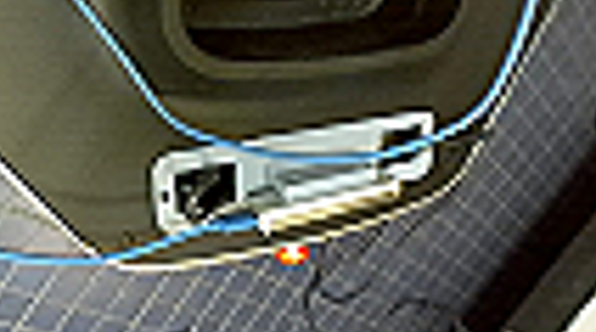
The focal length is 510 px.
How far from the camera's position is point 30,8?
0.775 ft

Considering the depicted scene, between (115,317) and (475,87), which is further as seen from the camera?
(115,317)

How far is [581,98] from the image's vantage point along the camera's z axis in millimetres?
1129

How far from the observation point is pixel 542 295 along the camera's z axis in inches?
41.26

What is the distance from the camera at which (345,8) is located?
37.4cm

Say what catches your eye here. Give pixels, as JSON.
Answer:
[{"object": "blue cable", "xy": [126, 64]}]

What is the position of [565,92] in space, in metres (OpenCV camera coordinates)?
(0.549, -0.152, 1.089)

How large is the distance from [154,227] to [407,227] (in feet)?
2.52

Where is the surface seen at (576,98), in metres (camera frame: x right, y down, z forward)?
(0.587, -0.144, 1.119)

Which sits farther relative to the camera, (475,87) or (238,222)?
(475,87)

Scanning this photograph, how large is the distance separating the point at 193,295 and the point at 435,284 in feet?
1.91

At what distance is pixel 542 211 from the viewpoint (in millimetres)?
1240

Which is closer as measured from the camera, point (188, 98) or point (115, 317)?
point (188, 98)

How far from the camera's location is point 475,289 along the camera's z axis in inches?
48.53

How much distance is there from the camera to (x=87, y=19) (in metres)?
0.25

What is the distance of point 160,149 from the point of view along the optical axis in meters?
0.29

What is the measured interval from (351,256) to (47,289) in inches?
20.87

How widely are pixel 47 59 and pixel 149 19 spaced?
0.06 metres
